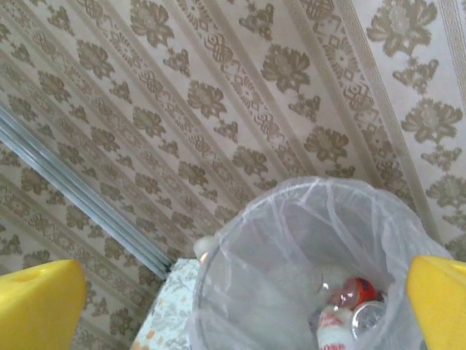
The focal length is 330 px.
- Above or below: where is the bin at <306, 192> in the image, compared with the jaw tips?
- Above
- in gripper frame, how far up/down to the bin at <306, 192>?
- 6.9 inches down
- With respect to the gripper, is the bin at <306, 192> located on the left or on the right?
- Right
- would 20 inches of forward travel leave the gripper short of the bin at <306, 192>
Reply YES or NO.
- NO
